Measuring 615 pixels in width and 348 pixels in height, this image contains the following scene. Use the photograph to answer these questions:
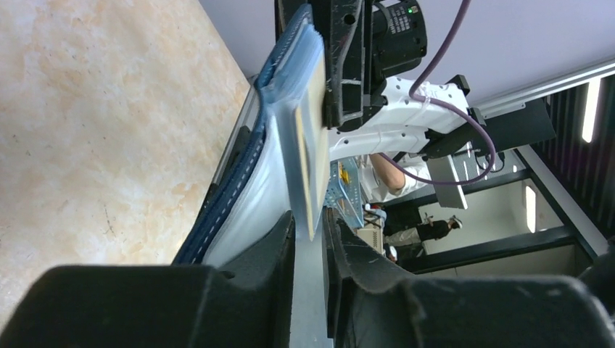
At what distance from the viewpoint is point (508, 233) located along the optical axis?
4048 millimetres

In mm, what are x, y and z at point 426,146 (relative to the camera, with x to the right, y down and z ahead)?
(194, -46, 531)

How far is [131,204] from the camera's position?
0.331 meters

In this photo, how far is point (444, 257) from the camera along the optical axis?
4.118m

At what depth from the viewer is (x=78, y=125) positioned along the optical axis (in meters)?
0.301

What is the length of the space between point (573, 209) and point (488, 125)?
408.2cm

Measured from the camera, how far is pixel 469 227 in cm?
419.8

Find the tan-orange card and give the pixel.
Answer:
(313,152)

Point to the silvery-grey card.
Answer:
(313, 291)

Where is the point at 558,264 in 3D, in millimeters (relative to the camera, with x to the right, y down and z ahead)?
(3029, 1123, 3822)

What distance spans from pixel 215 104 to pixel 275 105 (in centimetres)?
46.8

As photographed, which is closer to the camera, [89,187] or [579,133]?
[89,187]

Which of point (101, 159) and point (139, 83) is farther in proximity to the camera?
point (139, 83)

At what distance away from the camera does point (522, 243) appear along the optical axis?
3920 millimetres

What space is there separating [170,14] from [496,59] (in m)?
0.686

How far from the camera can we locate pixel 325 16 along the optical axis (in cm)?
20.1

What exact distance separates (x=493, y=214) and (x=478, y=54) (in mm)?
4157

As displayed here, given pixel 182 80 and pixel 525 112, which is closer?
pixel 182 80

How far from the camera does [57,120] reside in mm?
283
